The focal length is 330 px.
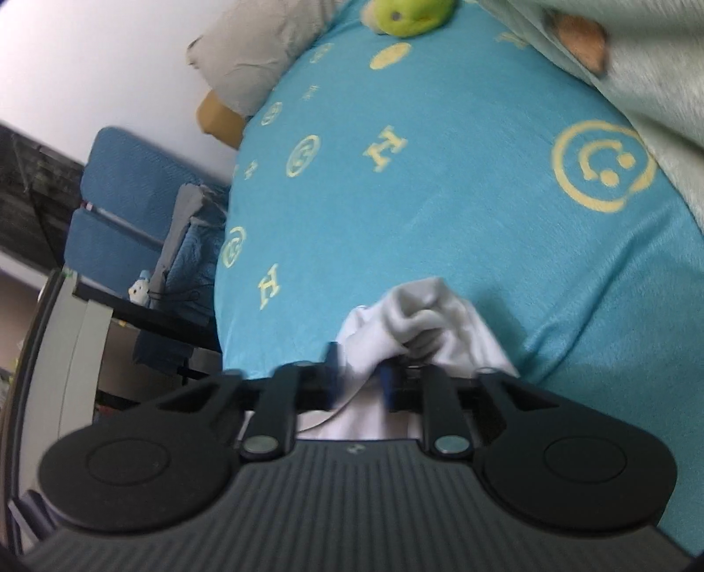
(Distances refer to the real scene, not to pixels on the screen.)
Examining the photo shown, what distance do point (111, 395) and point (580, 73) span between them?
64.13 inches

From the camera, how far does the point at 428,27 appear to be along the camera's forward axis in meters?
0.36

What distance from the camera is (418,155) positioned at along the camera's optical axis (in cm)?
26.4

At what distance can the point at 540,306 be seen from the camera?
0.14 meters

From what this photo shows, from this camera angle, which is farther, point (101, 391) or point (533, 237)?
point (101, 391)

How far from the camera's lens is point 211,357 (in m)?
1.45

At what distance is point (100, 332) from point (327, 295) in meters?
0.65

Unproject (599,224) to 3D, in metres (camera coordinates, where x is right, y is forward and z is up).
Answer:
(0.126, 0.136, 0.025)

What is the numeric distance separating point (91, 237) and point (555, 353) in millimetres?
1619

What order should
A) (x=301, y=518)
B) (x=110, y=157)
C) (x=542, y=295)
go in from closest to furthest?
(x=301, y=518), (x=542, y=295), (x=110, y=157)

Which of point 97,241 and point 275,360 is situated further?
point 97,241

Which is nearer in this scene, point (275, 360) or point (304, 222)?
point (275, 360)

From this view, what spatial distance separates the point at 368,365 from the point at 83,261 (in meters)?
1.65

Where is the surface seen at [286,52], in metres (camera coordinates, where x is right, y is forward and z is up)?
(-0.197, 0.738, 0.606)

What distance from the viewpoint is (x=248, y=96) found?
0.82 m

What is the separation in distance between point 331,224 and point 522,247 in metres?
0.20

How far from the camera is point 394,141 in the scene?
0.980ft

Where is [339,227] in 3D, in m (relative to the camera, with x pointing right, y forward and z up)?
(-0.018, 0.310, 0.043)

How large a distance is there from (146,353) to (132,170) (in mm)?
727

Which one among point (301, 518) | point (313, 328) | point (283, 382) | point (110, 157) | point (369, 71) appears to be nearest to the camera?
point (301, 518)

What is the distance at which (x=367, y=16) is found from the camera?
0.44 m

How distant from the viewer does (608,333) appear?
11.5 cm

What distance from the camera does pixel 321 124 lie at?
452mm
